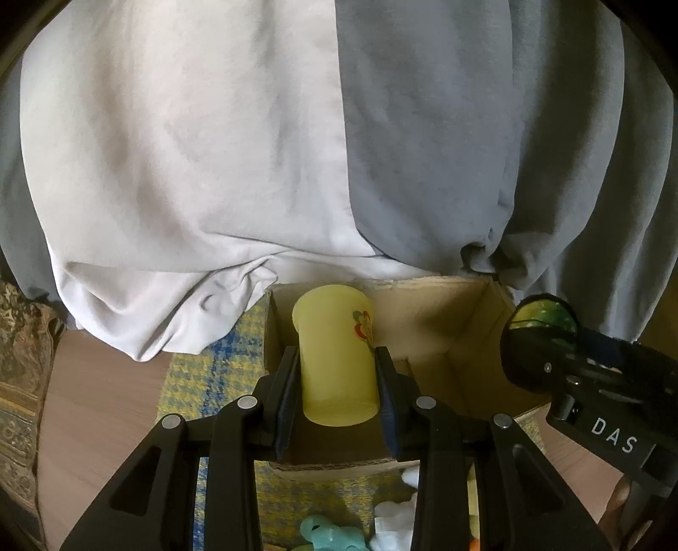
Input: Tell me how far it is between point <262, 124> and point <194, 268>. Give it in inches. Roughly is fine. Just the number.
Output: 8
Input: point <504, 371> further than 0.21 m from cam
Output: no
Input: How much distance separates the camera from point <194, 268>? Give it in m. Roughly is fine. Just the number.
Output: 0.30
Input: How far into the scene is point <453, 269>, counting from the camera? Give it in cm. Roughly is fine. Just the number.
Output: 41
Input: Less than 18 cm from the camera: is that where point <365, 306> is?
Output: yes
